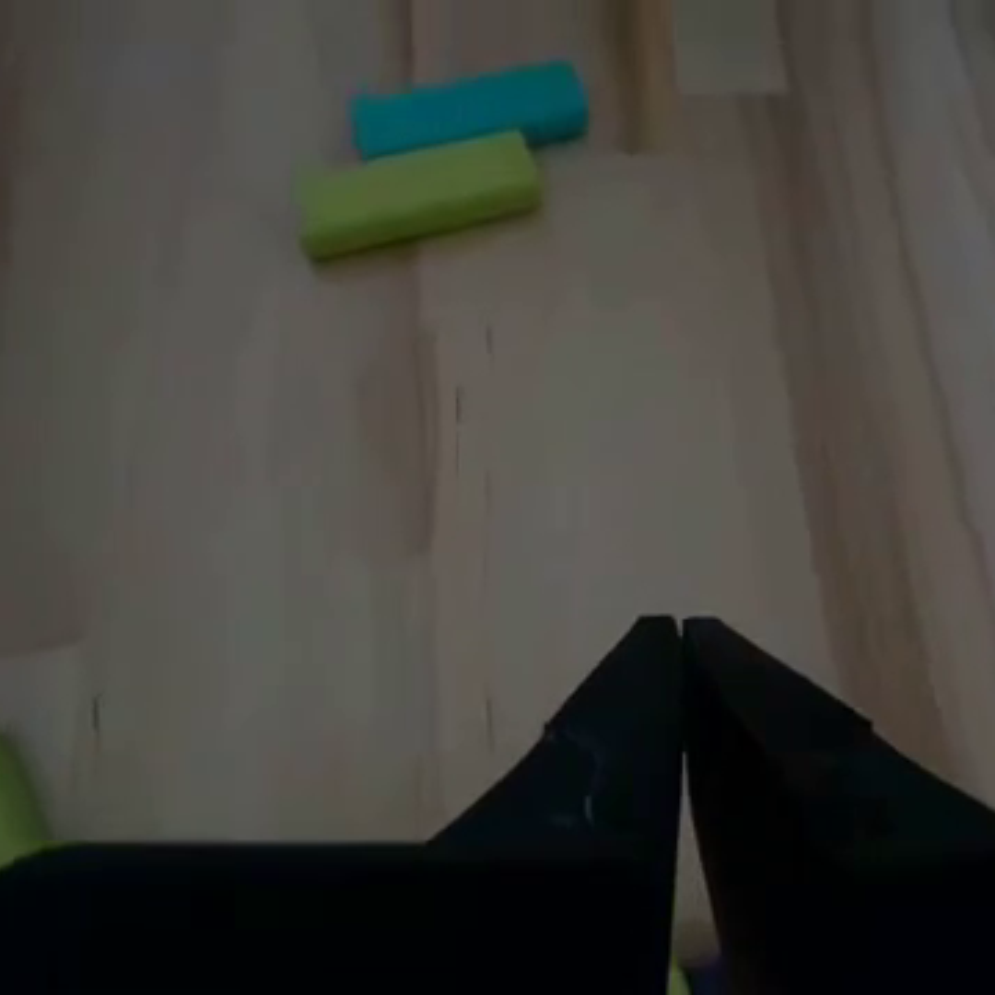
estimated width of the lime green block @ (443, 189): 1.0 inches
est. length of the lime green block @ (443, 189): 2.9 inches
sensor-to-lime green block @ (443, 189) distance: 11.0 inches
